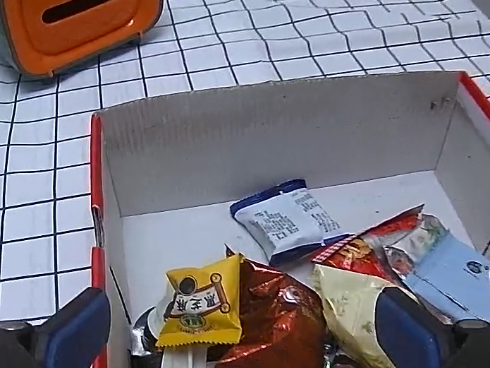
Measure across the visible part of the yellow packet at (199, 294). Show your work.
True size: about 4.3 cm
Opposite edges: (199, 268), (199, 343)
Apparent size = 343 - 268 = 75 px
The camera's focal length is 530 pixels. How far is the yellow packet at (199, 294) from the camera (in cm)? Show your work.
Depth = focal length * true size / apparent size = 530 * 4.3 / 75 = 30.4 cm
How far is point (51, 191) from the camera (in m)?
0.442
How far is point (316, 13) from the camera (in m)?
0.645
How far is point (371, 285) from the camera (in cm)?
30.7
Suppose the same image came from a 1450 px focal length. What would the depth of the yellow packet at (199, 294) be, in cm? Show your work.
Depth = focal length * true size / apparent size = 1450 * 4.3 / 75 = 83.1 cm
